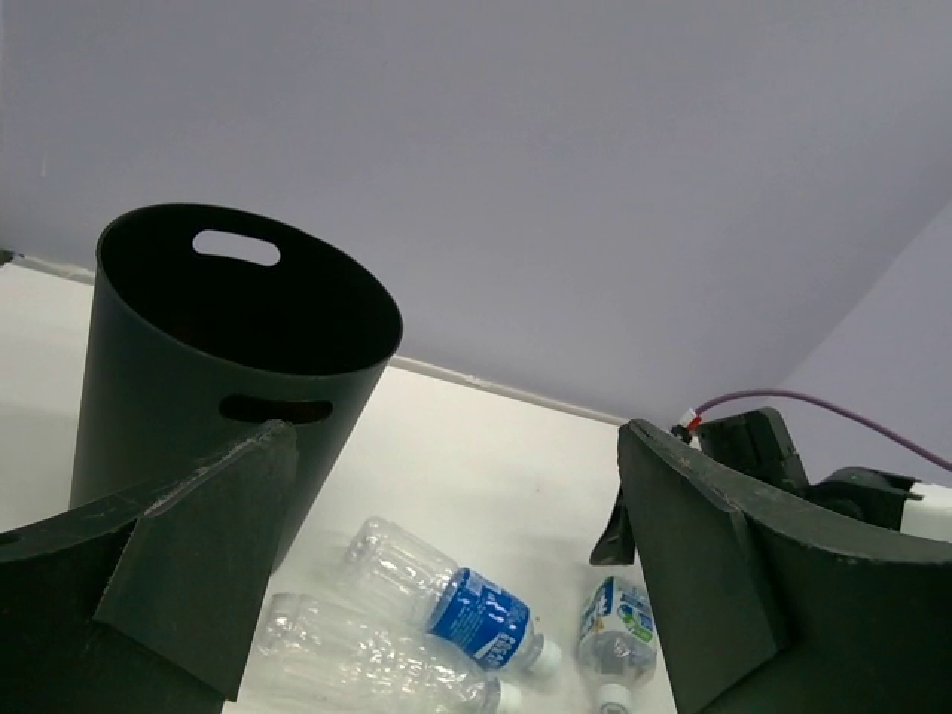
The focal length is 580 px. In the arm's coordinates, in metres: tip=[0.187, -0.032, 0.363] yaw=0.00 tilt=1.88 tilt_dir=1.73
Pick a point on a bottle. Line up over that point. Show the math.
Bottle: pixel (397, 576)
Where the gripper would land: below the image
Gap right in the image ≈ 0.085 m
Gap up in the image ≈ 0.226 m
Image right, in the arm's axes = (cos(yaw), sin(yaw)) = (cos(0.00), sin(0.00)) = (1.000, 0.000)
Image up, in the arm's axes = (-sin(yaw), cos(yaw)) = (0.000, 1.000)
Move = gap right * image right + gap up * image up = 0.085 * (1.000, 0.000) + 0.226 * (0.000, 1.000) = (0.085, 0.226) m
Target = tip + move = (0.187, -0.032) + (0.085, 0.226) = (0.272, 0.194) m
Distance to move = sqrt(0.085^2 + 0.226^2) = 0.241 m
Lined up before moving (within 0.02 m)? 0.241 >= 0.02, so no
